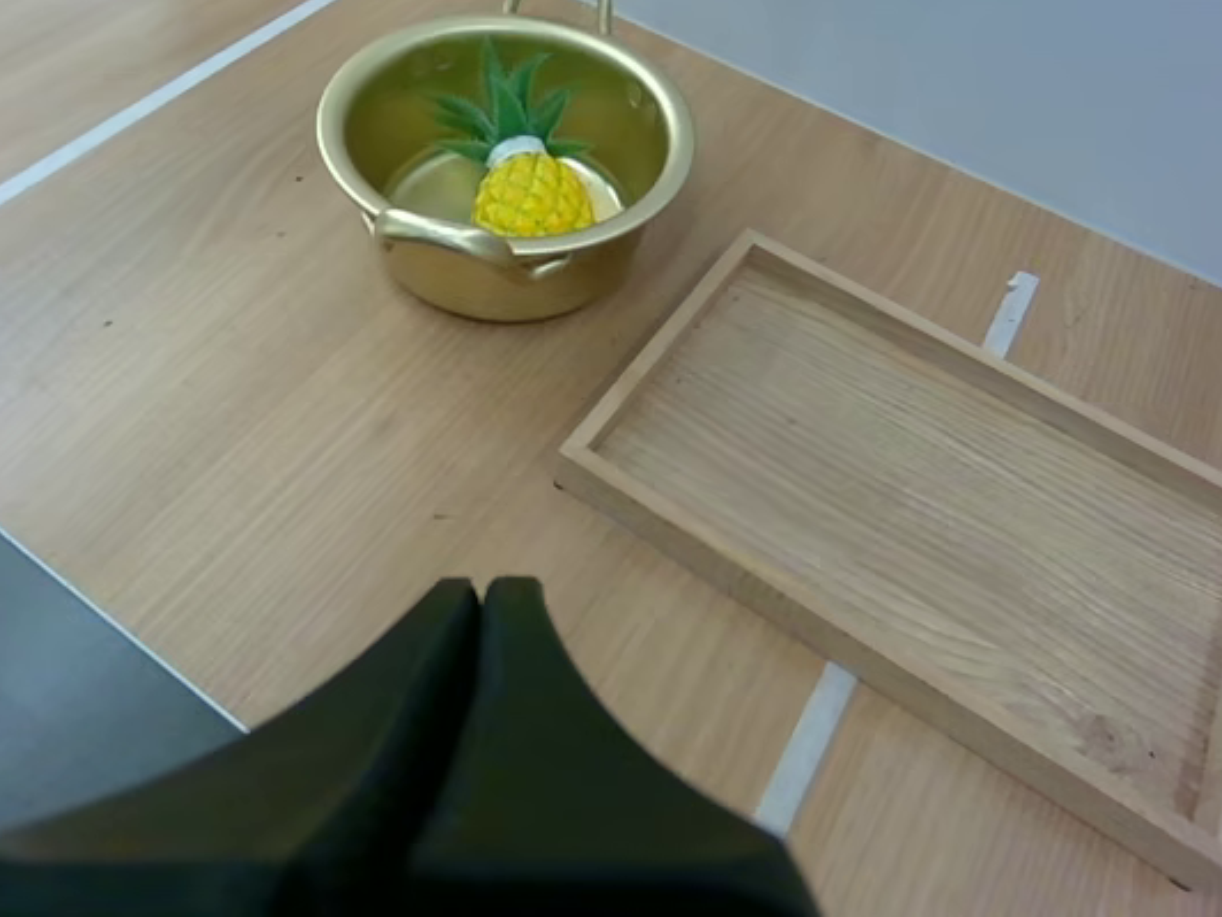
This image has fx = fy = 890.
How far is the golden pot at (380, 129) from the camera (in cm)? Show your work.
Physical size ≈ 15.6 cm
Opposite edges: (439, 22), (601, 294)
Size in pixels = √((601 - 439)² + (294 - 22)²) = 317 px
Distance from the camera = focal length × physical size / size in pixels = 890 × 15.6 / 317 = 43.8 cm
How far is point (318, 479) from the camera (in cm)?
35.7
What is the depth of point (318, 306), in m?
0.410
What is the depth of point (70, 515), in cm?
33.8
